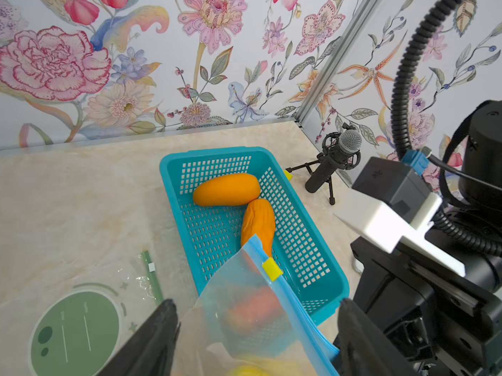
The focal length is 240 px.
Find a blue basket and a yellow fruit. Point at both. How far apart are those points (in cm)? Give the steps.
Blue basket: pixel (209, 227), depth ≈ 50.3 cm
Yellow fruit: pixel (232, 189), depth ≈ 50.3 cm
Gap in the image plane ≈ 9.0 cm
Depth gap = 50.3 - 50.3 = 0.0 cm
Straight-line distance = √(gap in the image plane² + depth gap²) = √(9.0² + 0.0²) = 9.0 cm
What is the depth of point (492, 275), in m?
0.170
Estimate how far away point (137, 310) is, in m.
0.376
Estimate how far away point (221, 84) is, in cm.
64.3
